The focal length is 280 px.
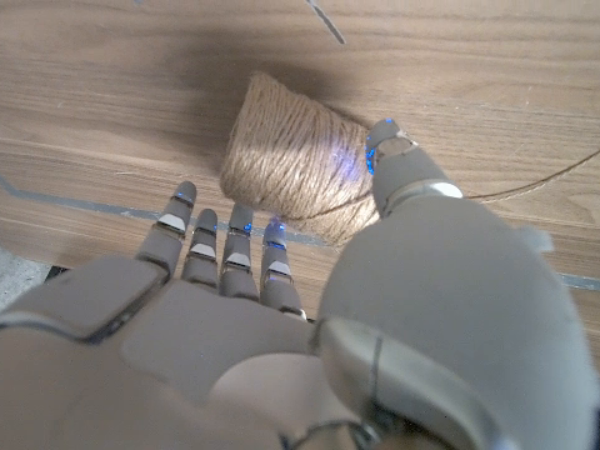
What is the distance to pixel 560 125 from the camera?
0.585 feet

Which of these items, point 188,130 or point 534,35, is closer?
point 534,35

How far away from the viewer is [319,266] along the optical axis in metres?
0.35

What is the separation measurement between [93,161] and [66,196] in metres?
0.10

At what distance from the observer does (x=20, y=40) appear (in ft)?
0.55

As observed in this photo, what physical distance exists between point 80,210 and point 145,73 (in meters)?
0.25

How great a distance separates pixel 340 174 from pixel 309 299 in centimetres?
32.8

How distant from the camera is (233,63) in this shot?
167 mm

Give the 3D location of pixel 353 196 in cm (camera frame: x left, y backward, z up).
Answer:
(-2.7, -15.4, 1.4)

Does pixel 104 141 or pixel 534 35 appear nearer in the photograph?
pixel 534 35

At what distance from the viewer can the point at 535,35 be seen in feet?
0.48

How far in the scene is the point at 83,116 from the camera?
0.694 ft

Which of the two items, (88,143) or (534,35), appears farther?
(88,143)

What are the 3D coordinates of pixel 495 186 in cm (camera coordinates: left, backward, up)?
(-13.9, -21.9, 2.5)

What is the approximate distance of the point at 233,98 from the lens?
7.31 inches

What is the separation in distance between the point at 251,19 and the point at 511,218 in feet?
0.77

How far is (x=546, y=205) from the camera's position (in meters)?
0.23

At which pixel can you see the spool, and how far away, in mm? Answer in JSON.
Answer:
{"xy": [294, 158], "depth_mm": 144}
